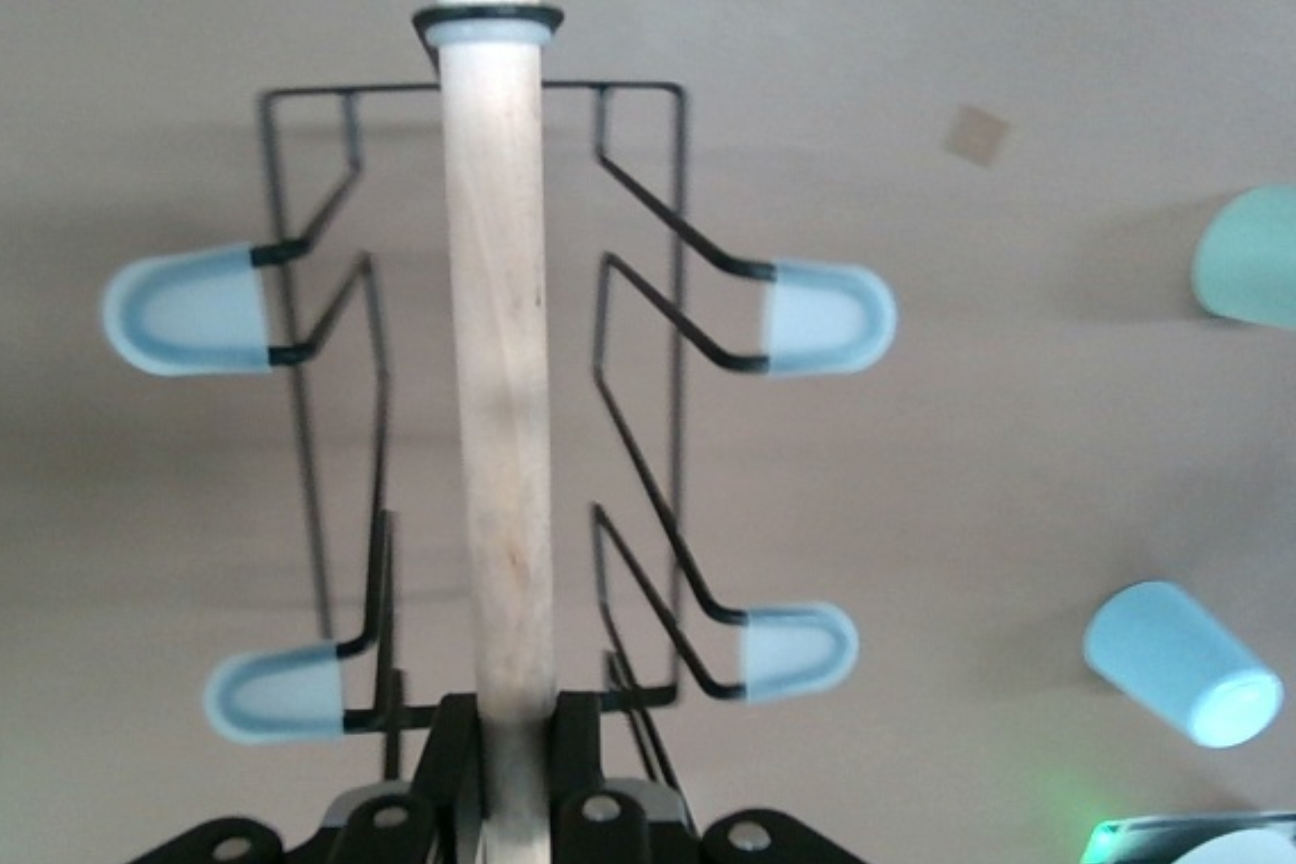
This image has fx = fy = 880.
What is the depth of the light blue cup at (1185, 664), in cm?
52.5
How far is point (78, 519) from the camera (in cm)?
43.6
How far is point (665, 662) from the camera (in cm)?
52.6
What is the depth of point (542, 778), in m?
0.148
